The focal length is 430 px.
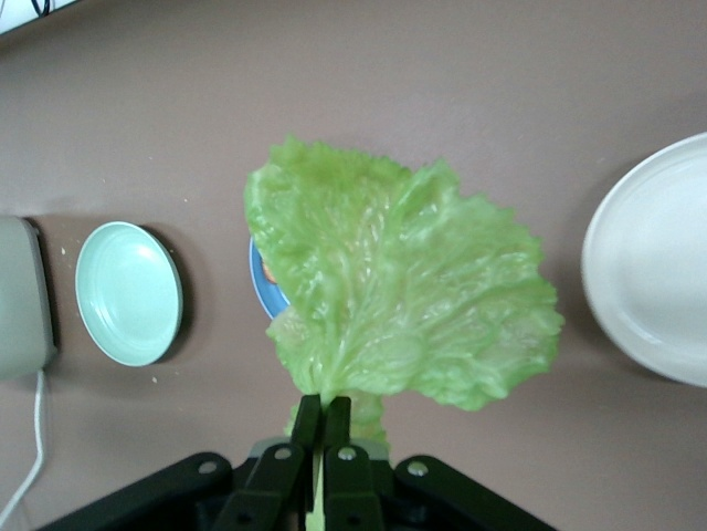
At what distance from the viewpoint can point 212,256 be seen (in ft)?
1.79

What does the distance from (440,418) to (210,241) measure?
34.8 cm

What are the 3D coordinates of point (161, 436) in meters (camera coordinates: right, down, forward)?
(-0.283, 0.245, 0.617)

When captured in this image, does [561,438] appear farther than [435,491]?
Yes

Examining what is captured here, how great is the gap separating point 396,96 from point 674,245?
0.28 metres

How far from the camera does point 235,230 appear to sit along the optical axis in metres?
0.53

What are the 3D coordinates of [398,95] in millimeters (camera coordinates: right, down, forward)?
(42, -174, 433)

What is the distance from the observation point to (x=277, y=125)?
49.1 centimetres

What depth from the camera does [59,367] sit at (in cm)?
69.5

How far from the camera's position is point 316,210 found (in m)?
0.14

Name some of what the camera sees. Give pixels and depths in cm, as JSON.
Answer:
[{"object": "crinkled green lettuce leaf", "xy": [398, 300], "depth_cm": 14.8}]

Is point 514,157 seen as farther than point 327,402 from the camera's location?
Yes

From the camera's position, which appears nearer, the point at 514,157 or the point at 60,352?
the point at 514,157

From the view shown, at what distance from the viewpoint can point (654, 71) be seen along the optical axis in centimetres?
34.7

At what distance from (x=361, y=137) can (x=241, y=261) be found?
211 mm

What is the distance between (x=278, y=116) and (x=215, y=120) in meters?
0.09

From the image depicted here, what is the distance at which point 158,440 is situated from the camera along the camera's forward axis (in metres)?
0.62

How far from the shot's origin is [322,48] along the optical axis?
0.46 metres
